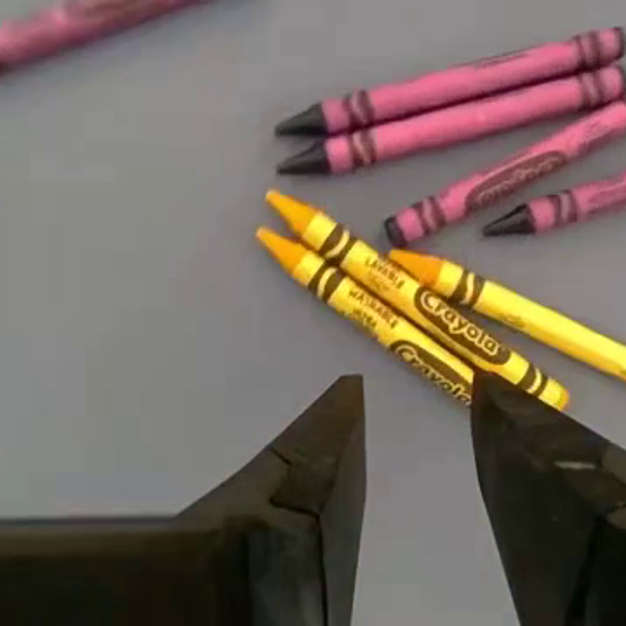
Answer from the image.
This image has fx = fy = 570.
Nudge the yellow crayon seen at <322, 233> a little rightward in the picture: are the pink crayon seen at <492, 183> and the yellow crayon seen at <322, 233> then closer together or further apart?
Closer together
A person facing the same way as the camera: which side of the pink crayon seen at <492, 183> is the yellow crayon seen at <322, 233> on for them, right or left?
Left
